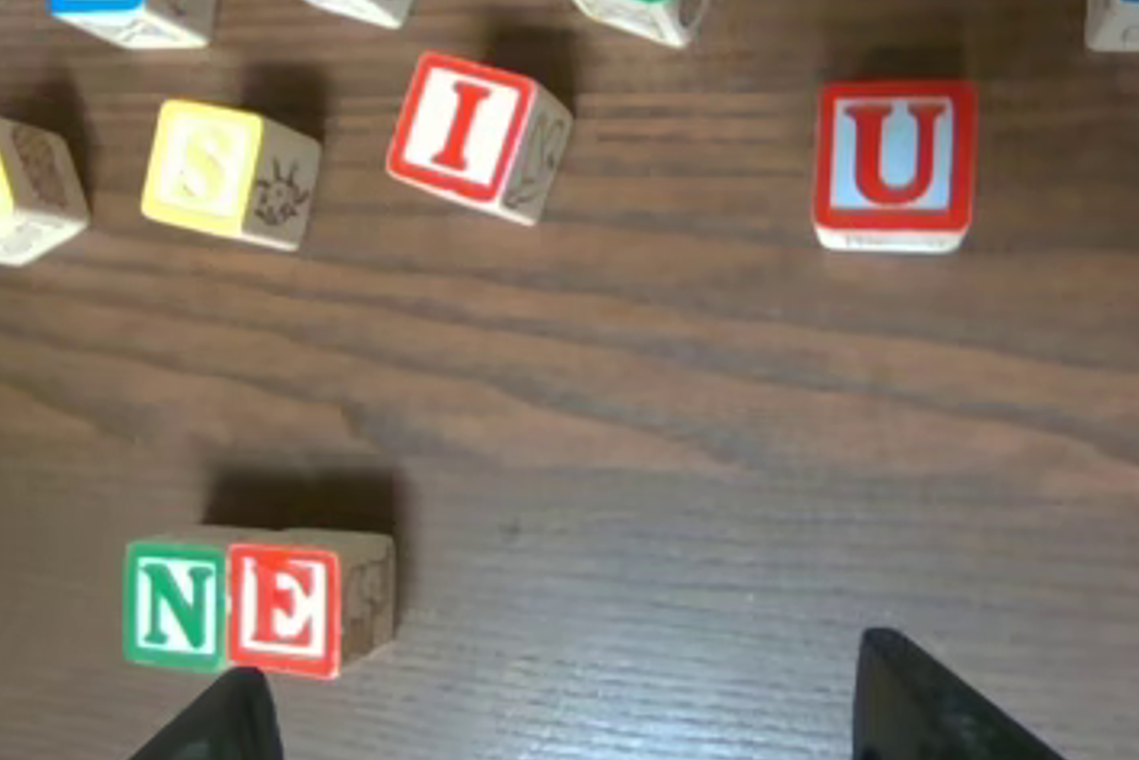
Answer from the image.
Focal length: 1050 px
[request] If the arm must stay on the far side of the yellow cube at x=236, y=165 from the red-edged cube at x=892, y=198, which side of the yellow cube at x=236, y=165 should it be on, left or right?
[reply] left
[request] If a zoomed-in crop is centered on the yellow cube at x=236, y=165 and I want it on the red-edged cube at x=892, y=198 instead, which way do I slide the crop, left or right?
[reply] right
